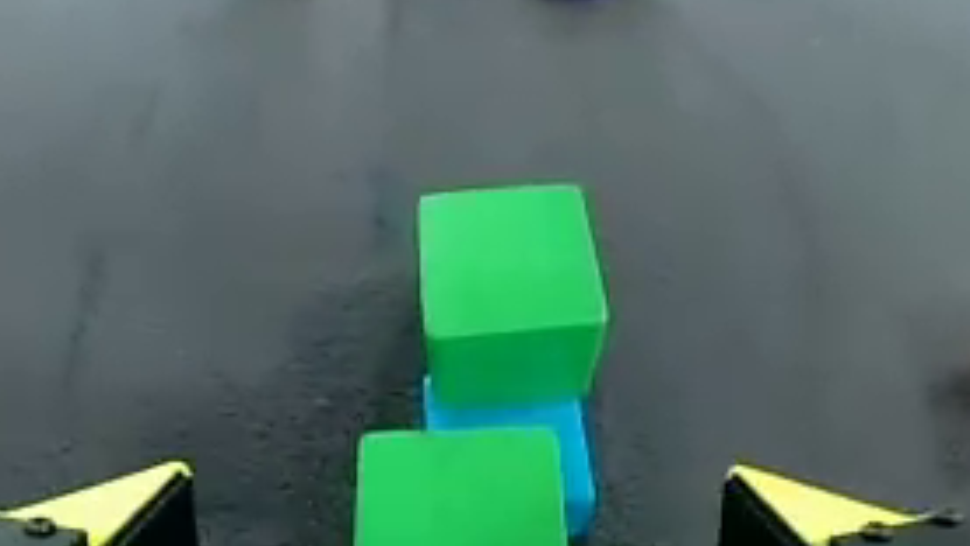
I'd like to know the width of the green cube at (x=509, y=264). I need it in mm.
31 mm
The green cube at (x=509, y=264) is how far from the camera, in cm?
12.9 cm
